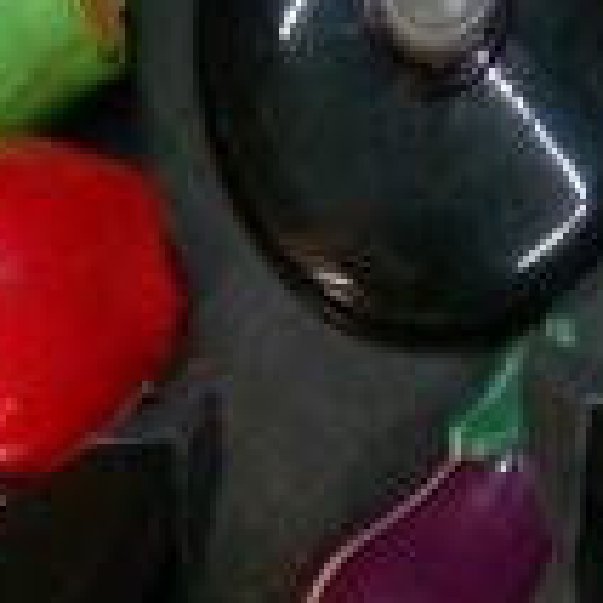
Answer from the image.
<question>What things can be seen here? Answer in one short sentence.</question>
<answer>There is a shiny black lid with a knob, a toy eggplant, a rounded red object and part of a green object on a dark surface.</answer>
<question>Tell me the distance from the camera to point (219, 167). Reply in plain English.</question>
<answer>The distance between the lens and point (219, 167) is 8.6 inches.</answer>
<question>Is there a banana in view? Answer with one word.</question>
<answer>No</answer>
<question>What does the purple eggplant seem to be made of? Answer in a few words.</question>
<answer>Shiny, molded plastic</answer>
